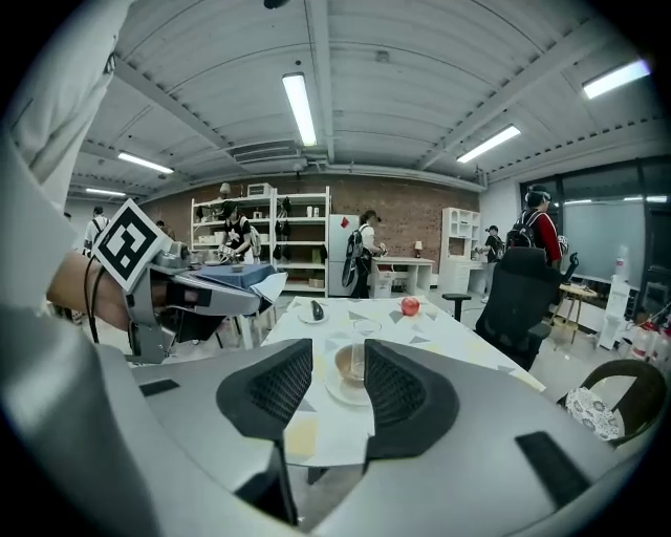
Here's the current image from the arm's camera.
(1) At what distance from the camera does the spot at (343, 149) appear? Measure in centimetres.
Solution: 268.2 centimetres
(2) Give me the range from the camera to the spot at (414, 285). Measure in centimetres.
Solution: 285.1 centimetres
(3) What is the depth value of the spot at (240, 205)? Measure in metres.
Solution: 2.889 metres
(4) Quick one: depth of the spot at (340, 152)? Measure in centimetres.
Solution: 280.1 centimetres
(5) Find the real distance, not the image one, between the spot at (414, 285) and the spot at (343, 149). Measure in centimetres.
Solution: 296.0 centimetres
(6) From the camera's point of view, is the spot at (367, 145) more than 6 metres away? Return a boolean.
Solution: false
